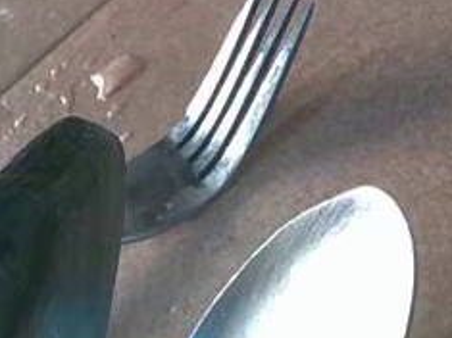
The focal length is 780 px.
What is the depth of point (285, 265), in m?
0.110
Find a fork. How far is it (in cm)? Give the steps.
Location: (191, 164)
Edge pixels: (131, 241), (301, 1)
Size in pixels = √((301 − 131)² + (241 − 1)²) = 294 px
Actual size ≈ 5.5 cm
Depth = focal length × actual size ÷ size in pixels = 780 × 5.5 ÷ 294 = 14.6 cm
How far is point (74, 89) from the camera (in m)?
0.195
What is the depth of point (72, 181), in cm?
8.5
